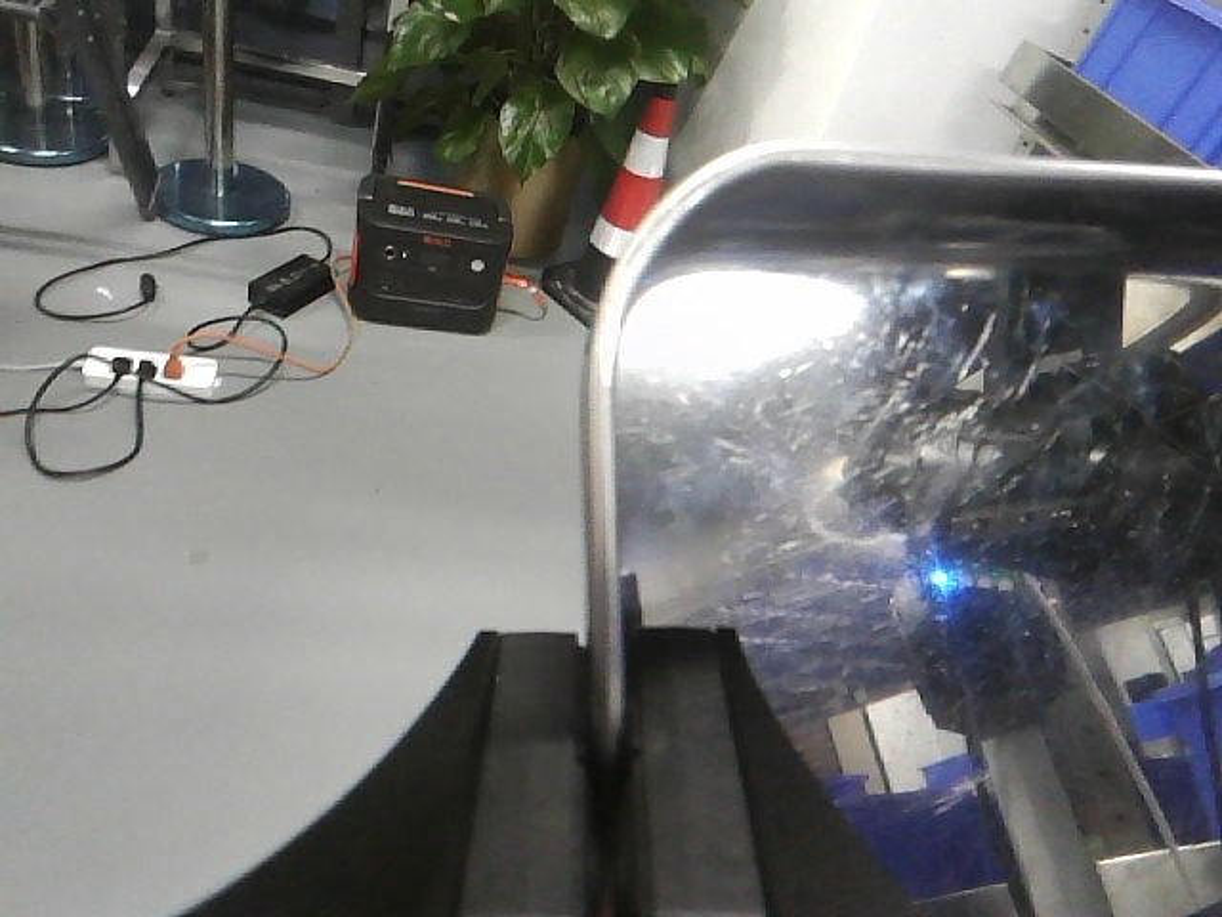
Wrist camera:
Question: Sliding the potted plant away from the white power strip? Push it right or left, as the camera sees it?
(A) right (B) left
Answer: (A) right

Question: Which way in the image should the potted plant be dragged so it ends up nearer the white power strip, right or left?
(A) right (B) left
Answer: (B) left

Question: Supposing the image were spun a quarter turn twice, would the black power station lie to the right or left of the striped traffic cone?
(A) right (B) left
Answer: (A) right

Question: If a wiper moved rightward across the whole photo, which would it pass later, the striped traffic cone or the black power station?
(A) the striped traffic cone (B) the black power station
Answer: (A) the striped traffic cone

